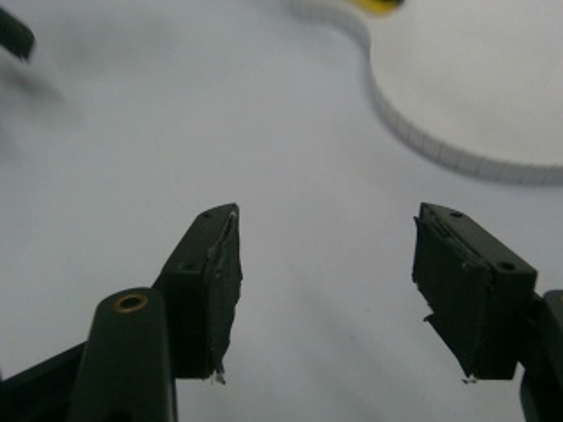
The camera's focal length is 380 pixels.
What's the as-the-crow-flies distance from the point at (257, 282) to the disc at (519, 87) (millimeters)? Number only.
172
Let me know the depth of the point at (30, 331). (Unit: millimeters) Number only.
197
Compare the point at (428, 150) with the point at (146, 171): which one is closer to the camera?
point at (428, 150)
